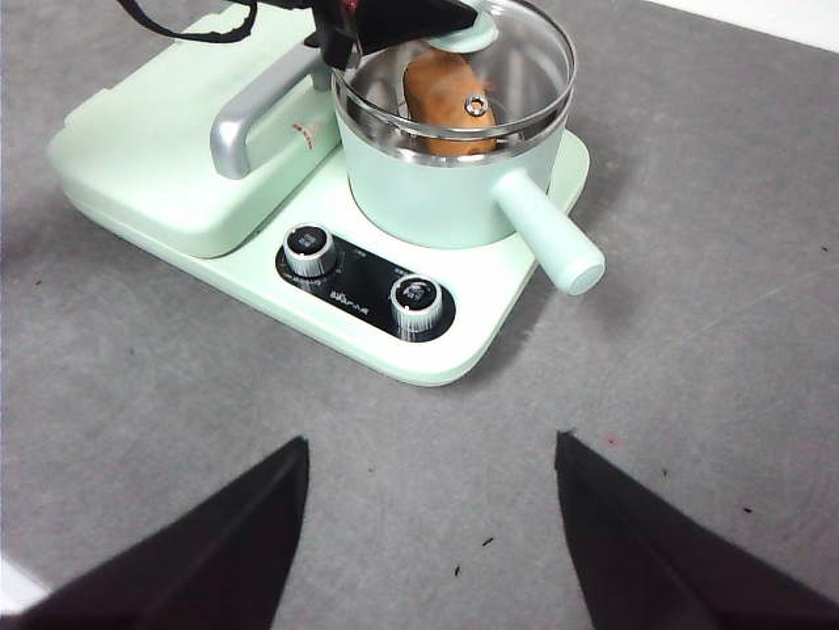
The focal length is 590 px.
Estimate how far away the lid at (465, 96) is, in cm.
37.2
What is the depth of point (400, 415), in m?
0.411
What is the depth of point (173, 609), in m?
0.071
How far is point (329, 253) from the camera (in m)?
0.400
